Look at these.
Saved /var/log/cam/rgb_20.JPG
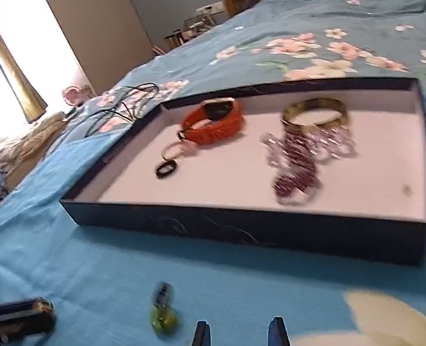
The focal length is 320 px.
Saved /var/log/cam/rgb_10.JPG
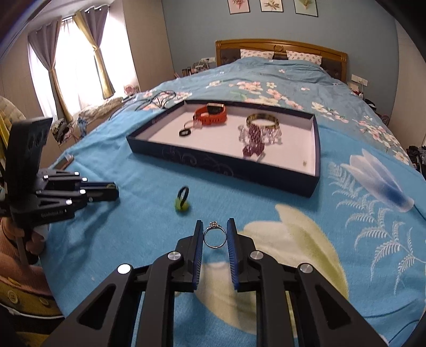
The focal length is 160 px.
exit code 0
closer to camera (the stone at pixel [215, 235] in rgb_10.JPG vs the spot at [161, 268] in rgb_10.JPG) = spot at [161, 268] in rgb_10.JPG
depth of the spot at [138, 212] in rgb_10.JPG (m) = 0.176
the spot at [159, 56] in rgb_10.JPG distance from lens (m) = 2.000
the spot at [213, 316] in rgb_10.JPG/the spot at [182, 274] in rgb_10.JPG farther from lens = spot at [213, 316] in rgb_10.JPG
